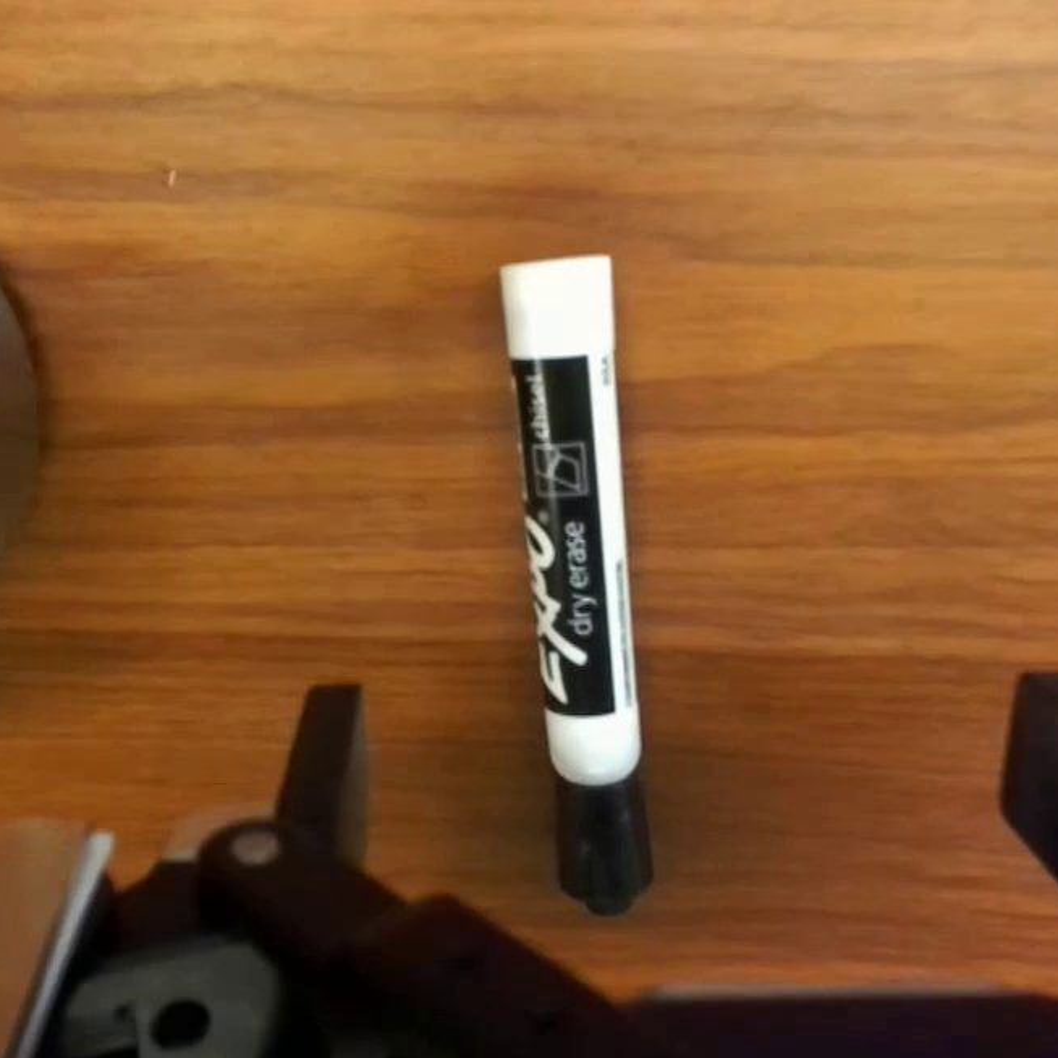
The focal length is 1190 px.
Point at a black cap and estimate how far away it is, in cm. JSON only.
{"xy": [604, 842], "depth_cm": 24.0}
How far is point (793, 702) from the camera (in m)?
0.24
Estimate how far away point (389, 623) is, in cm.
24.1
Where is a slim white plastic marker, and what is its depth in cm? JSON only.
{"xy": [581, 558], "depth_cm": 21.9}
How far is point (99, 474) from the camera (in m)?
0.24
